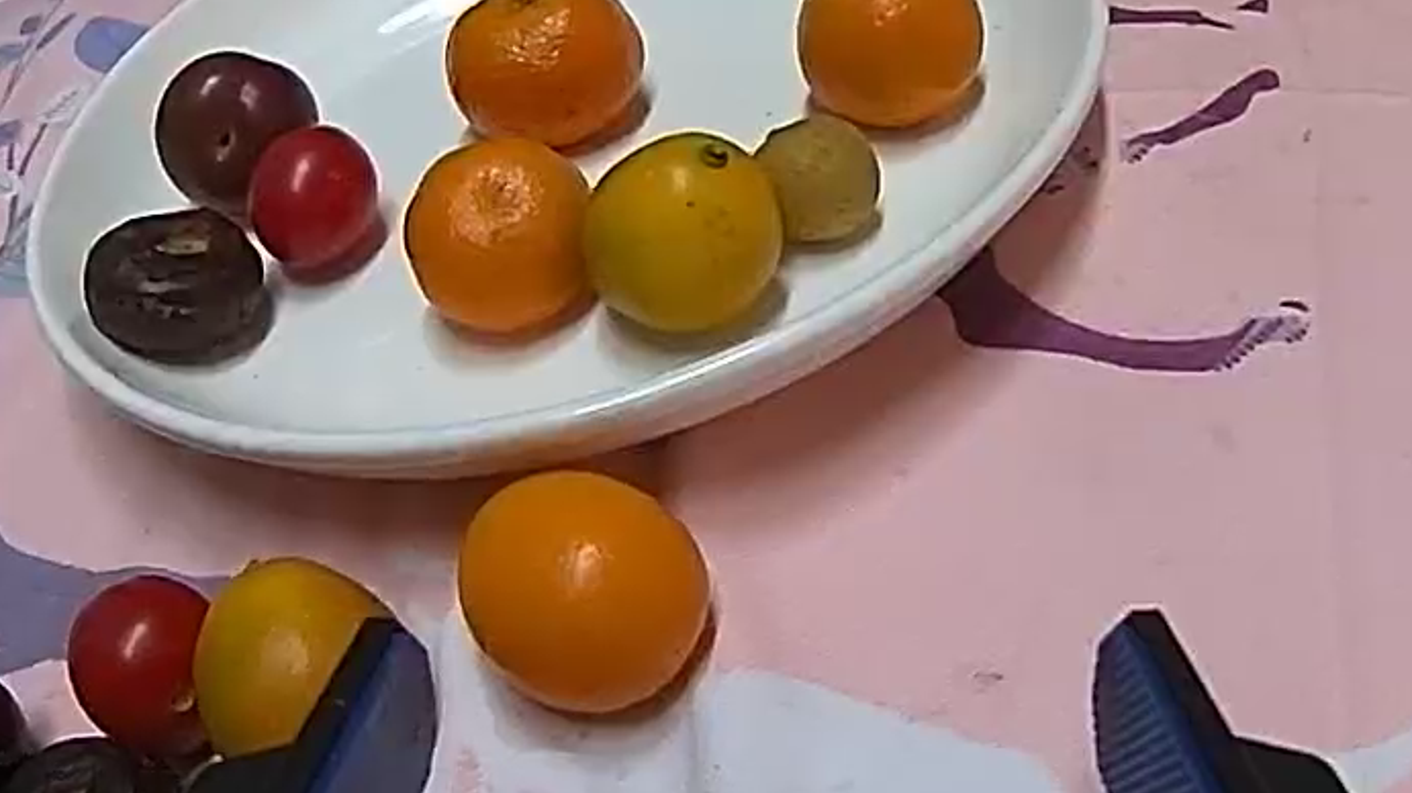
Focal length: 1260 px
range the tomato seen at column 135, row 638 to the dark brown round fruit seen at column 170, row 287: 3 inches
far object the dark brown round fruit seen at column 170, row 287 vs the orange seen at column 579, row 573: the dark brown round fruit
